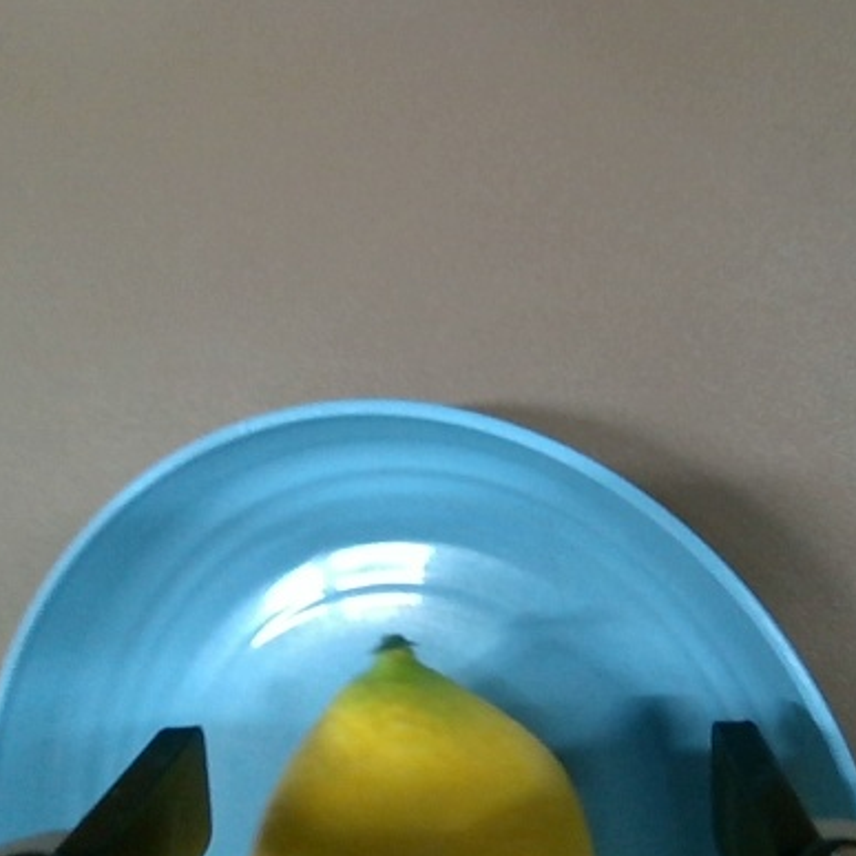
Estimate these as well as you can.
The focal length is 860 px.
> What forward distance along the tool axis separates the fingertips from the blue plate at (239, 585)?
about 2.5 centimeters
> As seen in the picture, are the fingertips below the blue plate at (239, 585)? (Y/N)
Y
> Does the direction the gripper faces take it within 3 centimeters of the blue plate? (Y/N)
N
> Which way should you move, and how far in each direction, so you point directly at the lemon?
left by 0.5 centimeters, down by 0.3 centimeters
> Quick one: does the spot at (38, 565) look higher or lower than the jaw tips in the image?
higher
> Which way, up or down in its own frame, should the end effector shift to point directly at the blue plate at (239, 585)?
up
